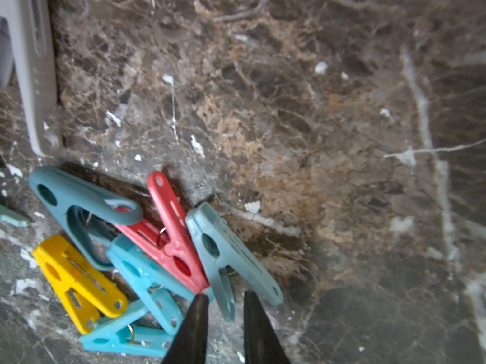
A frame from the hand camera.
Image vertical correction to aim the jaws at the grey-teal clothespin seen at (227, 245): up
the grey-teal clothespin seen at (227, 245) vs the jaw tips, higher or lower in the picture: higher
